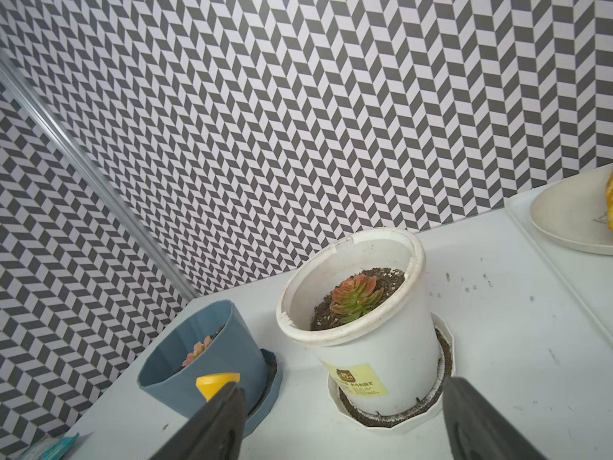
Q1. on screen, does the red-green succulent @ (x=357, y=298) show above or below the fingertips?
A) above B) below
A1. A) above

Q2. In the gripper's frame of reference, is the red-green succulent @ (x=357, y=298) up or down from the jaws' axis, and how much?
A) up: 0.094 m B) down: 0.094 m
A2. B) down: 0.094 m

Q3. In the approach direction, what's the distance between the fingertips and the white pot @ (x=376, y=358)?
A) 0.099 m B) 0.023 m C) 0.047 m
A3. A) 0.099 m

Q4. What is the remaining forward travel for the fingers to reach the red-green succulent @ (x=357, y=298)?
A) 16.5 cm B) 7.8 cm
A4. A) 16.5 cm

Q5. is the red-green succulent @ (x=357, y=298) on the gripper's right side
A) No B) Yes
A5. B) Yes

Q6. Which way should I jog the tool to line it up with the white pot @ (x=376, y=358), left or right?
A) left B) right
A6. B) right

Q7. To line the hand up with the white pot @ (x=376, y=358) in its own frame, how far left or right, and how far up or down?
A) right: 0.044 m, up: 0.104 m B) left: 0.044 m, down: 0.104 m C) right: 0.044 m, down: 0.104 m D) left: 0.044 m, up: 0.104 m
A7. C) right: 0.044 m, down: 0.104 m

